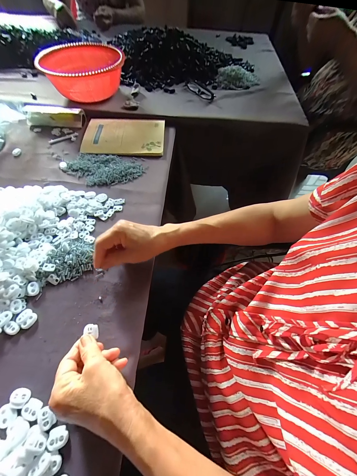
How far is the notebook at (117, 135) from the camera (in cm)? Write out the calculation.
Edges: (83, 136), (164, 138)
Actual size ≈ 21.2 cm
Apparent size = √((164 - 83)² + (138 - 136)²) = 81 px
Focal length ≈ 200 px
Distance from the camera = focal length · actual size / apparent size = 200 · 21.2 / 81 = 52.3 cm
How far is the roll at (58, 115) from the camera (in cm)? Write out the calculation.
Edges: (26, 115), (85, 118)
Actual size ≈ 16.4 cm
Apparent size = √((85 - 26)² + (118 - 115)²) = 59 px
Distance from the camera = focal length · actual size / apparent size = 200 · 16.4 / 59 = 55.6 cm
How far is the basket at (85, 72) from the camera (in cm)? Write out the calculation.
Edges: (33, 64), (123, 64)
Actual size ≈ 26.6 cm
Apparent size = 123 - 33 = 90 px
Distance from the camera = focal length · actual size / apparent size = 200 · 26.6 / 90 = 59.1 cm
